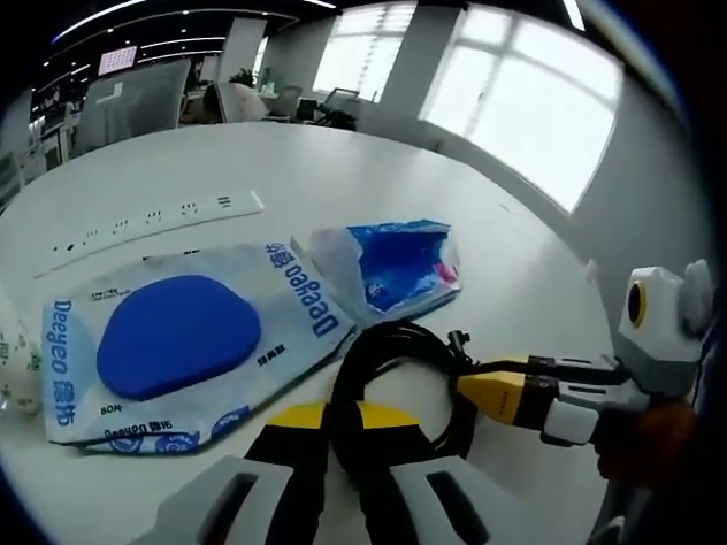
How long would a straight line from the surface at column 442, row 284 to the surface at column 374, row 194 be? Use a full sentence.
The real-world distance between the surface at column 442, row 284 and the surface at column 374, row 194 is approximately 8.0 inches.
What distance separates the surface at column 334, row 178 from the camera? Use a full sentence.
The camera sees the surface at column 334, row 178 at a depth of 14.9 inches.
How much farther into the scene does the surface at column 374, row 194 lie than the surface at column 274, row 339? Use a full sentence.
The front-to-back separation from the surface at column 274, row 339 back to the surface at column 374, row 194 is 9.3 inches.
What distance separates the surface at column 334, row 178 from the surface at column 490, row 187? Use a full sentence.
From the surface at column 334, row 178 to the surface at column 490, row 187 it is 32.2 inches.
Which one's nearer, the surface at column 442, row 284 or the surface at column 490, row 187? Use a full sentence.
In this photo, of the surface at column 442, row 284 and the surface at column 490, row 187, the one closer to the camera is the surface at column 442, row 284.
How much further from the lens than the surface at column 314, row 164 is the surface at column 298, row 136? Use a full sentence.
The range offset of the surface at column 298, row 136 beyond the surface at column 314, row 164 is 6.1 inches.
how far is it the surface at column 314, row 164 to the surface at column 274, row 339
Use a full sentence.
The 3D distance between the surface at column 314, row 164 and the surface at column 274, row 339 comes to 14.1 inches.
